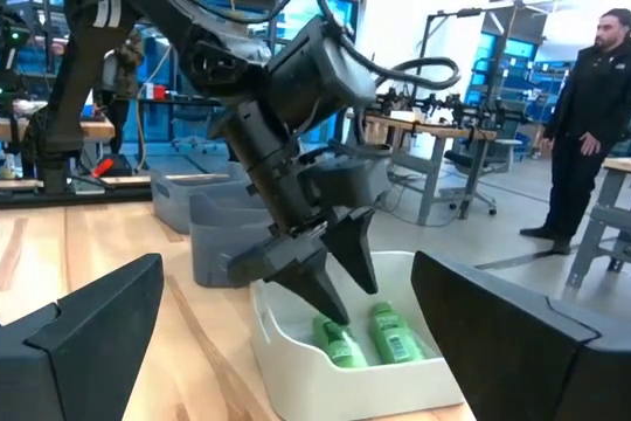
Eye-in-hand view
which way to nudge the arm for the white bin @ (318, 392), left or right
Right.
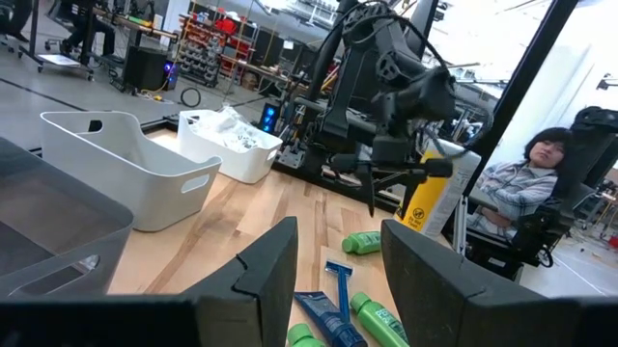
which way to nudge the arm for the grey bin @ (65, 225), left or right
Left.
